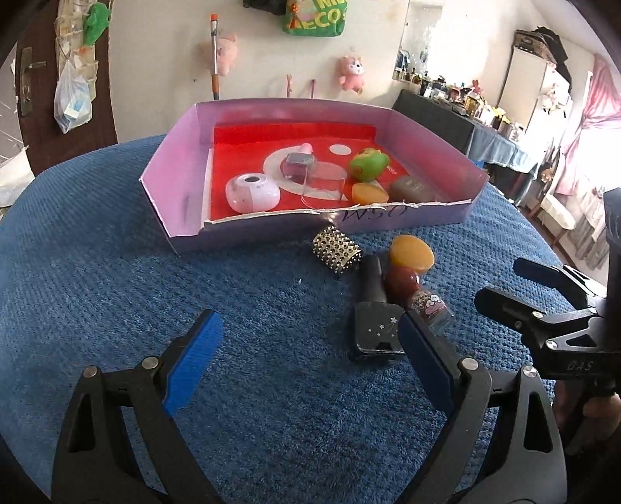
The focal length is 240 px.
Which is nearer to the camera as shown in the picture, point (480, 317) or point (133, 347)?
point (133, 347)

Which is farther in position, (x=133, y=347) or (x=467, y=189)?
(x=467, y=189)

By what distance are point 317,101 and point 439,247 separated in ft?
0.848

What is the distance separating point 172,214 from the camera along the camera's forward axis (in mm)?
161

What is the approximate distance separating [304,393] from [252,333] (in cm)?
4.6

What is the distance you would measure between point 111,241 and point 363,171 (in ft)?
0.876

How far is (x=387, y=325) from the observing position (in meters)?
0.125

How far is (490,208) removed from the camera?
29.2cm

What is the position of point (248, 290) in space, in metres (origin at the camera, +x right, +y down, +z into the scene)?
(-0.039, 0.028, 0.151)

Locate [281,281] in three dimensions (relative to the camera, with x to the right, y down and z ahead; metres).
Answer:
(-0.018, 0.023, 0.160)

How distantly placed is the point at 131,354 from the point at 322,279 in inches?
5.43

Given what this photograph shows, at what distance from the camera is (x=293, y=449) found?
0.087 meters

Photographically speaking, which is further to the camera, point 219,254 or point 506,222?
point 506,222

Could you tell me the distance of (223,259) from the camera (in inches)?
6.52

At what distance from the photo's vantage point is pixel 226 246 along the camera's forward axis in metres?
0.167

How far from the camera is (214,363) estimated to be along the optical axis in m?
0.114

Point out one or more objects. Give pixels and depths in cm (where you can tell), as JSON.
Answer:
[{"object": "purple box", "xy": [183, 186], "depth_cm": 19.9}, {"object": "brown case", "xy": [413, 189], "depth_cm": 23.7}, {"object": "white round case", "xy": [252, 193], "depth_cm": 18.4}, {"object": "orange disc", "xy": [369, 193], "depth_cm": 22.0}, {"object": "black bottle", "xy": [375, 310], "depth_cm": 13.1}, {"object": "clear cup", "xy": [324, 186]}]

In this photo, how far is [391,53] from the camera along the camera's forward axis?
1077mm
